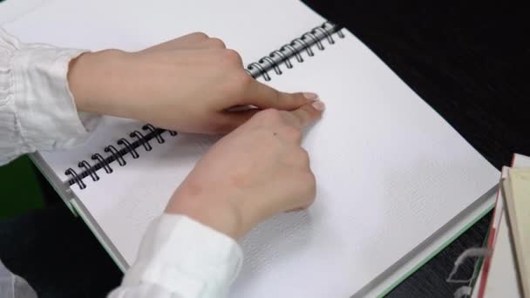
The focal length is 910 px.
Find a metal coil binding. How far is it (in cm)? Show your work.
Pixel: (156, 132)
Opposite edges: (67, 181), (339, 27)
Size in pixels = sqrt((339 - 67)**2 + (181 - 27)**2) = 313 px
True size ~ 25.0 cm
Distance from the camera = focal length * true size / size in pixels = 910 * 25.0 / 313 = 72.7 cm
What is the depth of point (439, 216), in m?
0.666
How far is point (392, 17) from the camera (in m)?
0.830
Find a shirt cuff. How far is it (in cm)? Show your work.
Pixel: (47, 98)
Opposite edges: (31, 44), (62, 148)
Size in pixels = sqrt((62 - 31)**2 + (148 - 44)**2) = 109 px
True size ~ 7.8 cm
Distance from the camera = focal length * true size / size in pixels = 910 * 7.8 / 109 = 65.1 cm
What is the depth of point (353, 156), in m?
0.685
